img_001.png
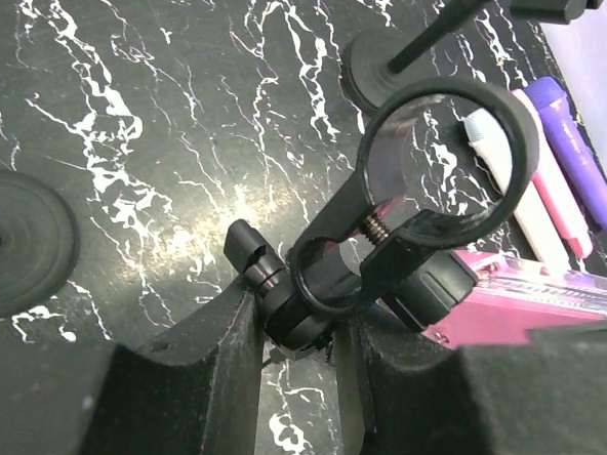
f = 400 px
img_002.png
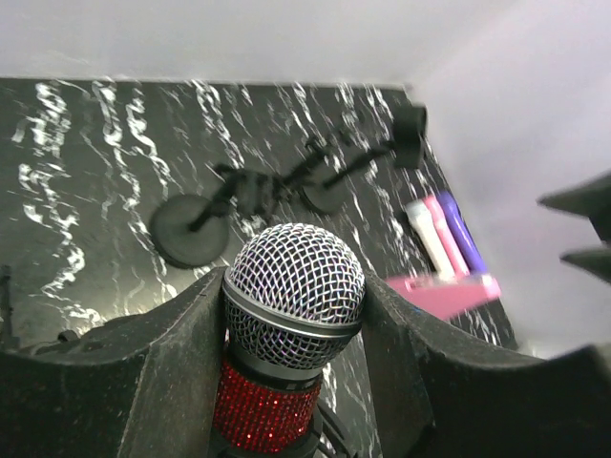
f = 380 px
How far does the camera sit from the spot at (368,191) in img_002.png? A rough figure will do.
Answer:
80cm
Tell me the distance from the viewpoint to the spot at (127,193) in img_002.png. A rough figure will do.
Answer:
53cm
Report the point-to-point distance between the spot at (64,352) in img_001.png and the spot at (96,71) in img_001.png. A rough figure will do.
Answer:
39cm
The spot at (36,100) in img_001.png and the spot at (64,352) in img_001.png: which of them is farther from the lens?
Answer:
The spot at (36,100) in img_001.png
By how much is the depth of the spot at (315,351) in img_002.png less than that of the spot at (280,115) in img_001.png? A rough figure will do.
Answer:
29cm
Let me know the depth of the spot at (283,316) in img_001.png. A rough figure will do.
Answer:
11cm
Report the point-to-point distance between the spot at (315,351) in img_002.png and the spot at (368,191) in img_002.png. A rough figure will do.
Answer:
71cm
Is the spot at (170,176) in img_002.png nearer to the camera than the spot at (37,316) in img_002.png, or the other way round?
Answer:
The spot at (37,316) in img_002.png
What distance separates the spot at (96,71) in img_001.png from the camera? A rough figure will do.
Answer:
35cm
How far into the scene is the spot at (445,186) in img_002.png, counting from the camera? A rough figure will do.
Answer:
97cm
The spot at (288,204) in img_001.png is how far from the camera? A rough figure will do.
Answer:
40cm
